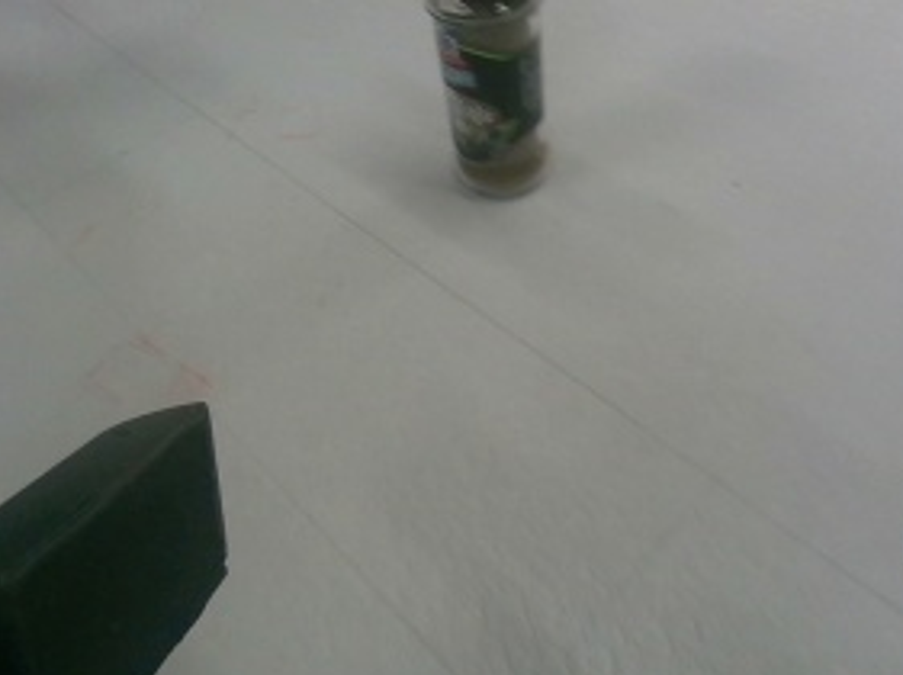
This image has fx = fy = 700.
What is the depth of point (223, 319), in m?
0.264
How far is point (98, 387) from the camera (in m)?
0.250
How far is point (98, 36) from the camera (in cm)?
39.8
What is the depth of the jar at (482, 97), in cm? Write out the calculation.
True size ≈ 3.4 cm
Edges: (449, 99), (542, 95)
Apparent size = √((542 - 449)² + (99 - 95)²) = 93 px
Depth = focal length · true size / apparent size = 700 · 3.4 / 93 = 25.6 cm
